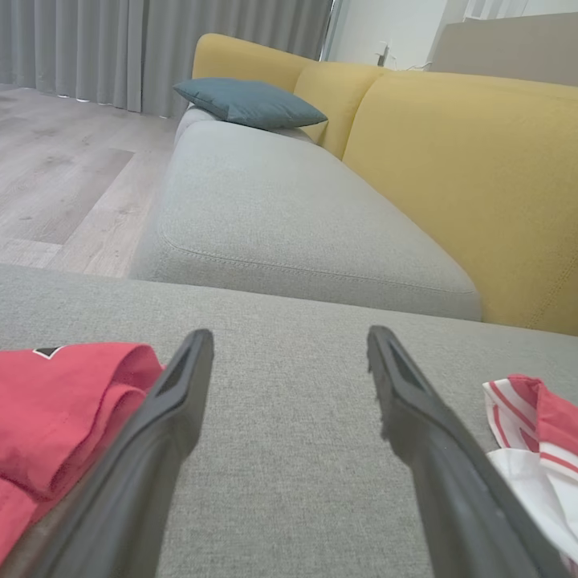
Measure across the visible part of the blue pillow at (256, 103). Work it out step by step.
True span: about 65.5 cm
Opposite edges: (174, 85), (326, 120)
Apparent span = sqrt((326 - 174)^2 + (120 - 85)^2) = 156 px
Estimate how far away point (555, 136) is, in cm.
61.9
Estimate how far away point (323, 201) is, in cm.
73.7
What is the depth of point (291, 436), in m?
0.231
